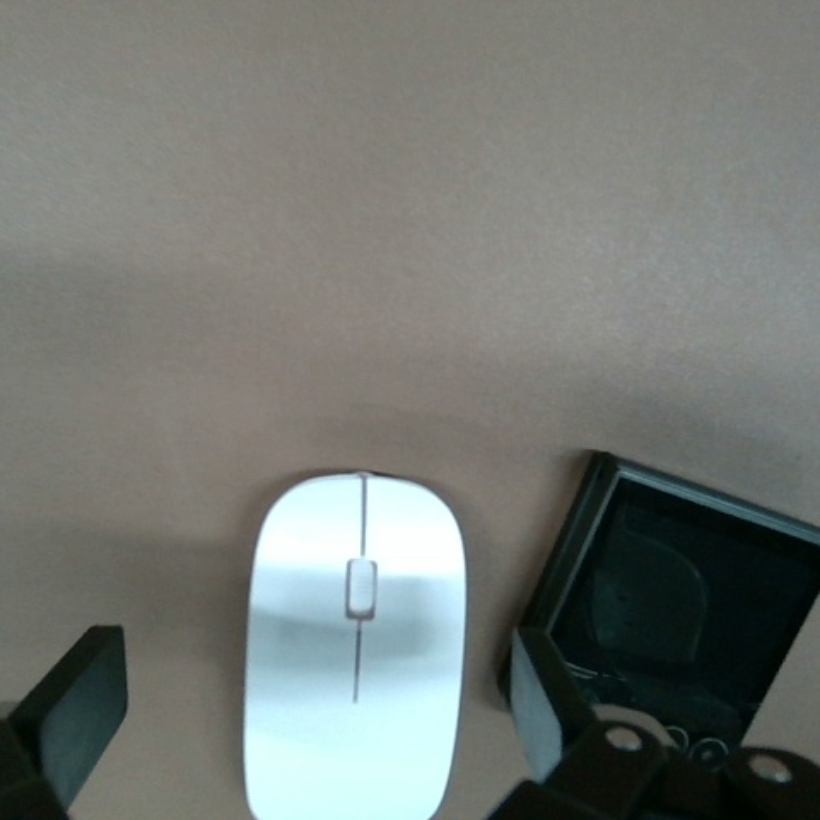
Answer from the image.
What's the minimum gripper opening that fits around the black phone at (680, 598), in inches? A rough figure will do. About 3 inches across.
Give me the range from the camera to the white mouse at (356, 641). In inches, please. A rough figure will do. It's 6 inches away.
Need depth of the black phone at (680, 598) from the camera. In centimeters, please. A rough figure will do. Depth: 18 centimeters.
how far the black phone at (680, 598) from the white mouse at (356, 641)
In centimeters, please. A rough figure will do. approx 9 centimeters
